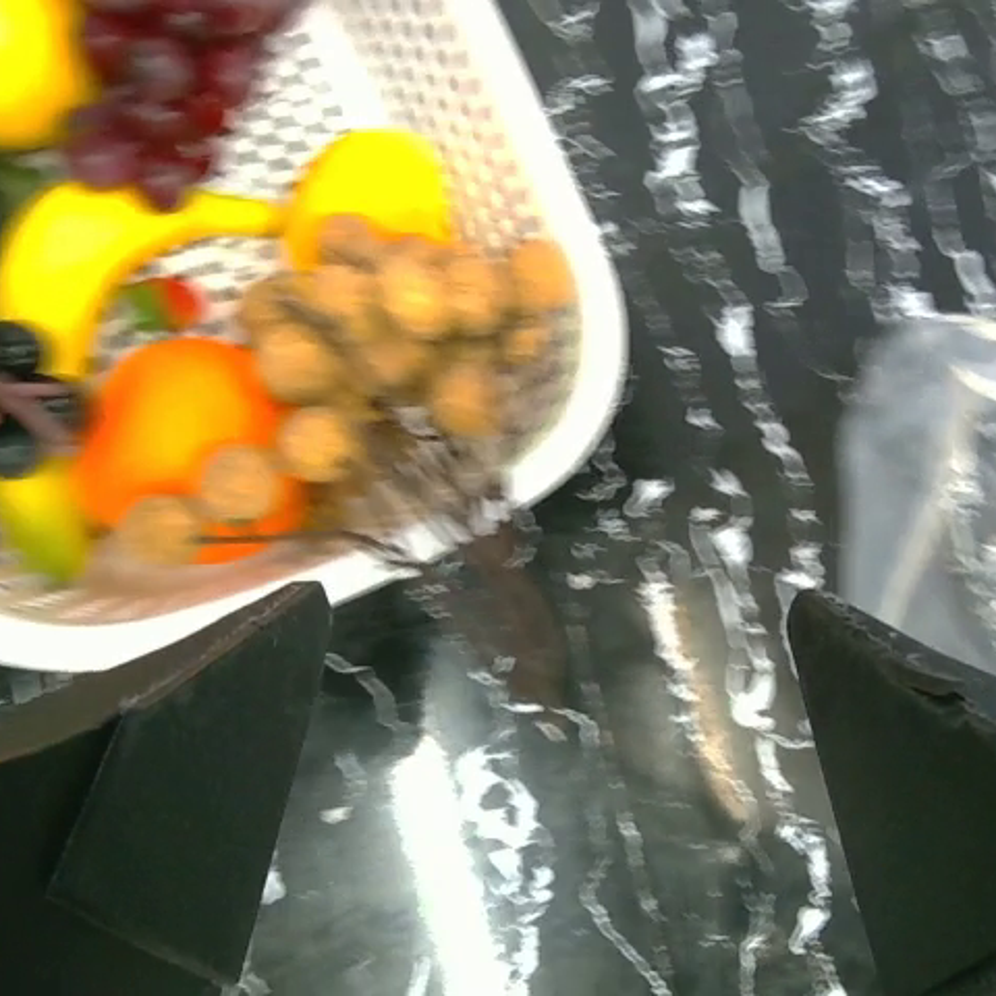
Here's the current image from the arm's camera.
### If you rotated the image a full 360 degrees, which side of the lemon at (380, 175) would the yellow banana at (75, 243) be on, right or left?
left

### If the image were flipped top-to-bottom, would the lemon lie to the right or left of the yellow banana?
right

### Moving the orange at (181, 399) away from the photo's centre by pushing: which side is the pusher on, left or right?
right

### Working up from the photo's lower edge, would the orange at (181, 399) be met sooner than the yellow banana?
yes

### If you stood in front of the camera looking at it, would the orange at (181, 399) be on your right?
yes

